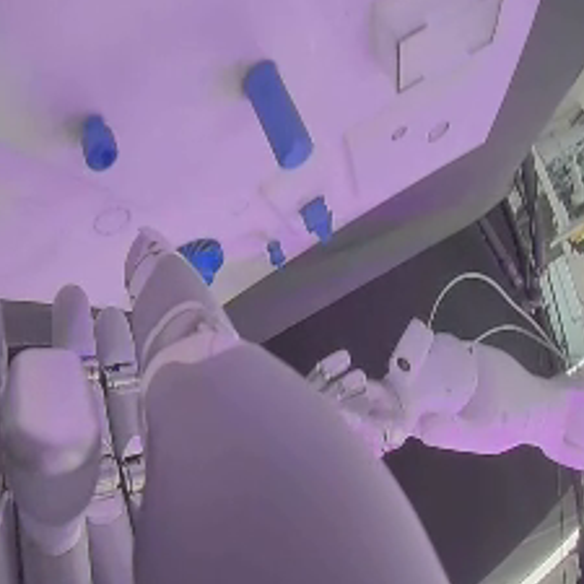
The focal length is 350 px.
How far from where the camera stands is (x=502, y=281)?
772 millimetres

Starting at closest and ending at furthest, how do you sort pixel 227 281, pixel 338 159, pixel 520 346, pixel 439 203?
pixel 338 159
pixel 227 281
pixel 439 203
pixel 520 346

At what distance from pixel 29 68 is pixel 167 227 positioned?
0.14 m

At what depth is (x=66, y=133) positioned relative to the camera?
12.9 centimetres

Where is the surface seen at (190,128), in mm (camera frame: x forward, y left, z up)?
(172, 49, 69)

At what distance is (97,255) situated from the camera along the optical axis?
8.58 inches

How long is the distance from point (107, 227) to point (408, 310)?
72.2cm

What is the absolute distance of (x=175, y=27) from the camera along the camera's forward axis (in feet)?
0.40

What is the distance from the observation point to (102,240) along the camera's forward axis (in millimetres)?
209

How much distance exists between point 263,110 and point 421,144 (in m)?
0.21

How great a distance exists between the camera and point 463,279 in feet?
2.59

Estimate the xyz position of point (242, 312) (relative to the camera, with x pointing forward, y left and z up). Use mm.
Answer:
(527, 74, -25)

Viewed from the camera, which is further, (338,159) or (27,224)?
(338,159)

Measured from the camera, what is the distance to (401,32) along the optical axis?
6.29 inches

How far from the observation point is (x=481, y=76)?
25.3 cm

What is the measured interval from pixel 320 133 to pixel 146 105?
0.399 feet

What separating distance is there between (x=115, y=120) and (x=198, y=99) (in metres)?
0.04

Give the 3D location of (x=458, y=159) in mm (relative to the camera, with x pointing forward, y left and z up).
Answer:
(391, -194, 127)

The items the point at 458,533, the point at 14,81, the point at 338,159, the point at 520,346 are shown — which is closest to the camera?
the point at 14,81

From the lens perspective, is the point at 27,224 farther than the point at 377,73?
No

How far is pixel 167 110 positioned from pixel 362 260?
499mm

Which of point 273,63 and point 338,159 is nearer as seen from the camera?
point 273,63

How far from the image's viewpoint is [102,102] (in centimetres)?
12.9
